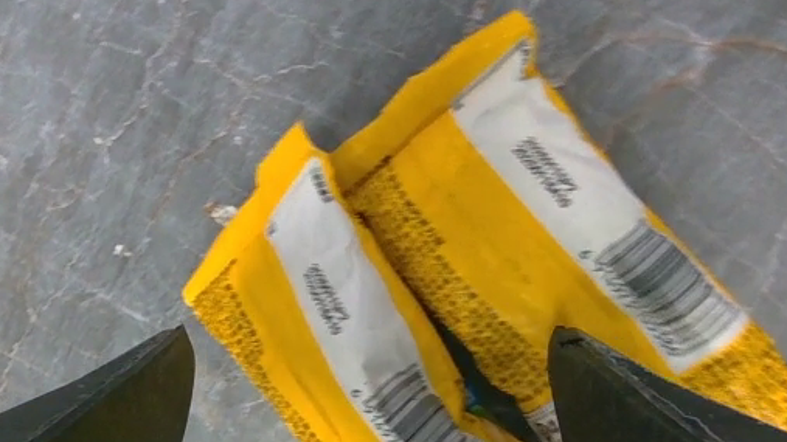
Quick check: fingertips to the yellow candy bag @ [298, 296], along the approach axis, how far? A rough figure will do.
10mm.

Exercise: find the lateral displacement from the fingertips to the yellow candy bag @ [298, 296]. A rough figure will do.
Left by 16mm.

